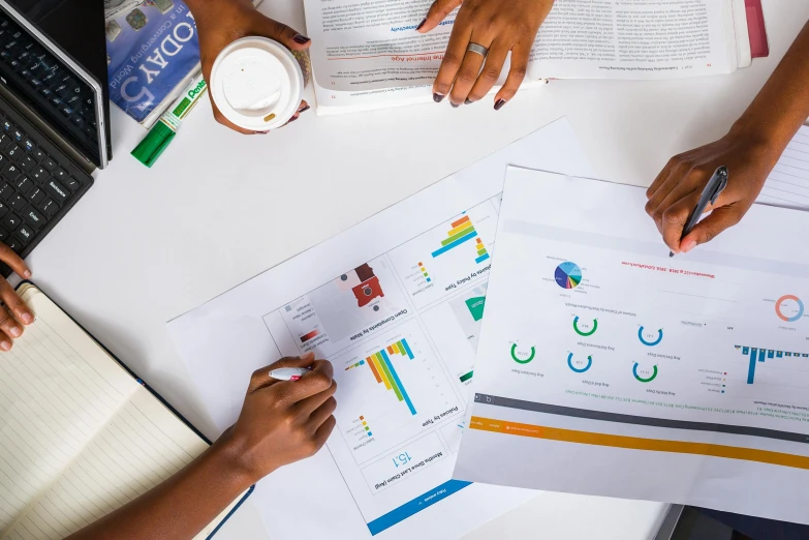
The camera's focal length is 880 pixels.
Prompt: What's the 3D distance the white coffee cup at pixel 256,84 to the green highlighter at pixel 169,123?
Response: 15.4 centimeters

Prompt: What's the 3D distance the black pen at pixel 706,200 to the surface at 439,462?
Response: 38.0 centimeters

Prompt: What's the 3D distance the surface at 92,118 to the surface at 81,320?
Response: 21.6 centimeters

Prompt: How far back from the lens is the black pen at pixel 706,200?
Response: 85.9 centimeters

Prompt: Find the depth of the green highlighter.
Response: 93.9 centimeters

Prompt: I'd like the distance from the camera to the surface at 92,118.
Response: 89.9 centimeters

